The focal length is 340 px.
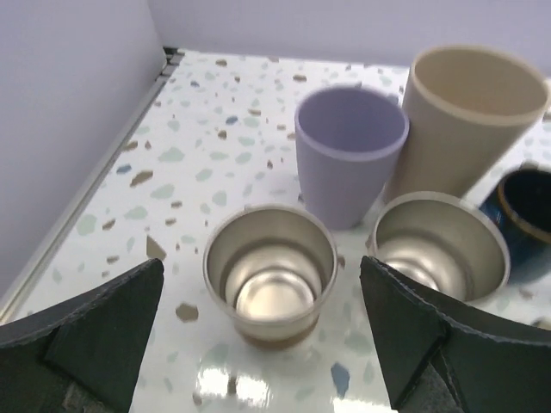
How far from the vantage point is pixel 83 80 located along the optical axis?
1.191 feet

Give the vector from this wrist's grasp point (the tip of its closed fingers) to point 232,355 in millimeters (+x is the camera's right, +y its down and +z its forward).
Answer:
(-27, 81, 91)

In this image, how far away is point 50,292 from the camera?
0.892 ft

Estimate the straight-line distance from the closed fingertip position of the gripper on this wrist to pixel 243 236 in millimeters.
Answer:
82

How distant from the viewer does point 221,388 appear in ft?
0.745

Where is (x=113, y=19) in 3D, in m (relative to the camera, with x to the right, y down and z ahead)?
(-0.201, -0.227, 0.397)

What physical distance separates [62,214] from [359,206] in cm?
29.5

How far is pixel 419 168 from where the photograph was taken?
245mm

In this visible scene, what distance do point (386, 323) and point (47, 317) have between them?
0.334 feet

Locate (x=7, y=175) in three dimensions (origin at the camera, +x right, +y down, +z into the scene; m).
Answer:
(-0.242, -0.030, 0.294)

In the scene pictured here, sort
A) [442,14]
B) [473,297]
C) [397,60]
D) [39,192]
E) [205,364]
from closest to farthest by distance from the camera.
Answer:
[473,297]
[205,364]
[39,192]
[442,14]
[397,60]

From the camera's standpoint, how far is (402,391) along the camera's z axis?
0.338ft

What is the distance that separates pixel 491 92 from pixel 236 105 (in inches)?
10.66

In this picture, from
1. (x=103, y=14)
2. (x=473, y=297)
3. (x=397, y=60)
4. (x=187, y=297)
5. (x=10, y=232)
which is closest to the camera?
(x=473, y=297)

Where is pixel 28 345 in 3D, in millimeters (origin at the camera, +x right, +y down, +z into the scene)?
(-51, 28, 68)

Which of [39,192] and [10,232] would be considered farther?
[39,192]

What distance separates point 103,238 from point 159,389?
0.472 ft

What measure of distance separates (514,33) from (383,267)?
44.6cm

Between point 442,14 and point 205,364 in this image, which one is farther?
point 442,14

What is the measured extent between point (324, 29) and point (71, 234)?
393 millimetres

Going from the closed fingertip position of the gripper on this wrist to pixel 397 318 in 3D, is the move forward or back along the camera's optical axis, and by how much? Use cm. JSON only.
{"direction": "back", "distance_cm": 4.3}

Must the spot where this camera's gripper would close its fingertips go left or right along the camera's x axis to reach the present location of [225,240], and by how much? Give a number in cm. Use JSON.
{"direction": "left", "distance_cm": 2.7}

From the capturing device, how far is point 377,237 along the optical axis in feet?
0.758

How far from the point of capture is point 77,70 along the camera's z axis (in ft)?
1.159

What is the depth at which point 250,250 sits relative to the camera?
0.246m

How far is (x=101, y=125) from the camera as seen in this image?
0.399m

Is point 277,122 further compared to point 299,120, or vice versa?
point 277,122
